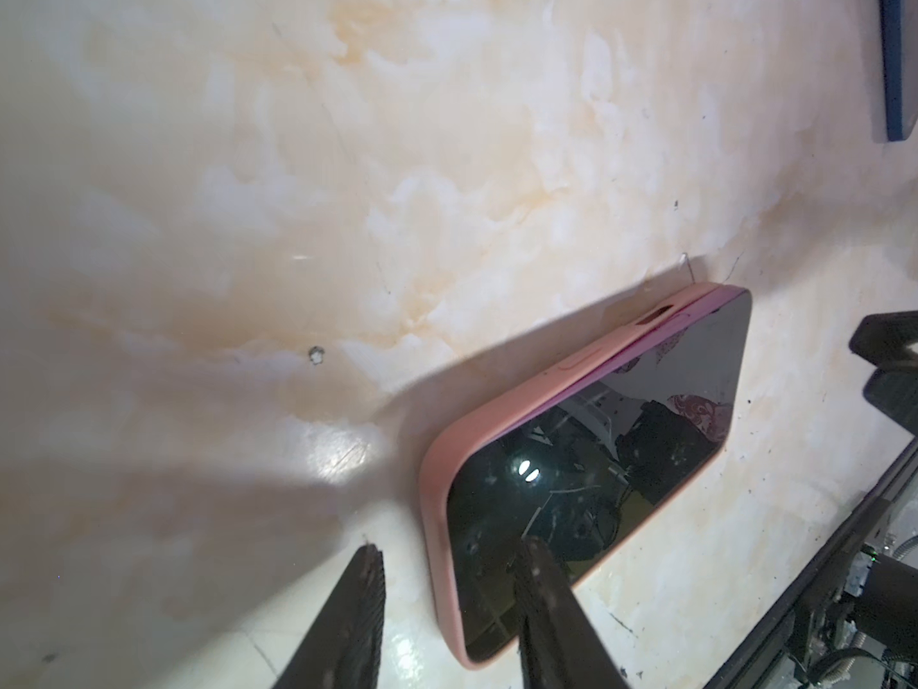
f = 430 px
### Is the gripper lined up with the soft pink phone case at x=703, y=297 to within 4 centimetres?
no

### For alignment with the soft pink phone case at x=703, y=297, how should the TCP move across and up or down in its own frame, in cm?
Shift 9.3 centimetres to the right and 2.7 centimetres up.

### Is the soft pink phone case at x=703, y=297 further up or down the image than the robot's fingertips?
The soft pink phone case at x=703, y=297 is further up in the image.

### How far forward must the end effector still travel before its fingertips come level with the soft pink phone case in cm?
About 7.9 centimetres, forward only.

